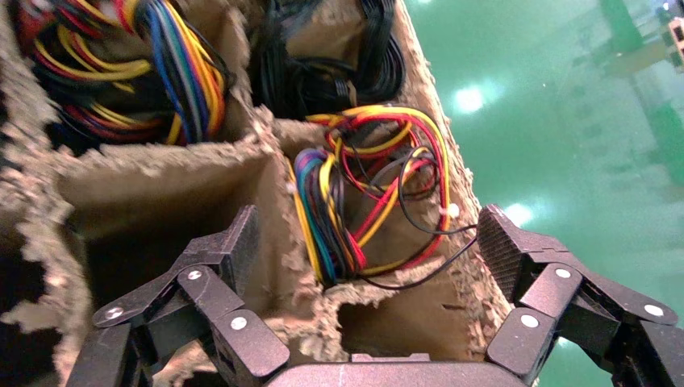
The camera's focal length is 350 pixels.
Tell me if the spot at (x=241, y=88) is nearer to the camera than 40 centimetres. Yes.
Tell me if the spot at (x=390, y=255) is nearer to the camera than 53 centimetres. Yes.
Tell me if the spot at (x=3, y=118) is nearer to the camera than 27 centimetres. Yes.
Tell me if the spot at (x=26, y=210) is nearer to the camera than 27 centimetres. Yes.
Tell me if the spot at (x=234, y=190) is nearer to the camera than 38 centimetres. Yes.
Tell me if the spot at (x=348, y=113) is nearer to the camera than 40 centimetres. Yes.
what is distance between the spot at (x=3, y=118) and the spot at (x=390, y=255)
Give it in centimetres. Roughly is fine. 20 centimetres.
Estimate how far from the lens the spot at (x=74, y=48) is. Give it in centimetres. Roughly is fine. 15 centimetres.
